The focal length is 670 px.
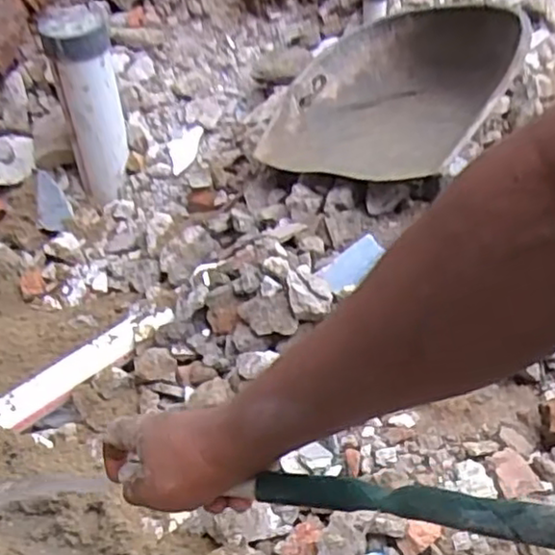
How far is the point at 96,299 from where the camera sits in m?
1.31

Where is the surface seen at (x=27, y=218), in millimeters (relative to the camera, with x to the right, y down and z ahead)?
(-531, -118, 1425)

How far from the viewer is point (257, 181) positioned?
125.4 centimetres

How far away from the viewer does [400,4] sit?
5.140 feet

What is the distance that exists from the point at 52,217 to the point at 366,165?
701mm

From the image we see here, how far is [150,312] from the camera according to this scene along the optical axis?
3.582 feet

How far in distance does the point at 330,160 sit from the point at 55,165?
0.66 meters

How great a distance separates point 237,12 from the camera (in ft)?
5.23

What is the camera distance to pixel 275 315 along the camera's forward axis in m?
0.96

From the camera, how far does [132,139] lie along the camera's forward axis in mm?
1429

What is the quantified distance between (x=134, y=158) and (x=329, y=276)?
636 millimetres

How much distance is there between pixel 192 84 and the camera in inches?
59.68

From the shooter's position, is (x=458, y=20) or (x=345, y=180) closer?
(x=345, y=180)

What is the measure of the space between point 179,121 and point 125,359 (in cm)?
63.0

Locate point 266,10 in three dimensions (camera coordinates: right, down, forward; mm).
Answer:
(-28, -594, 1609)

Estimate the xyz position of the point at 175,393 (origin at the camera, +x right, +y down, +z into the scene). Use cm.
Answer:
(-15.6, 18.0, 99.9)

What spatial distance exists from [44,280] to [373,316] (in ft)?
3.82

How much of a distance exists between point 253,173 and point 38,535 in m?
0.75

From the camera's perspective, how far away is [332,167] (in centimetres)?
111.9
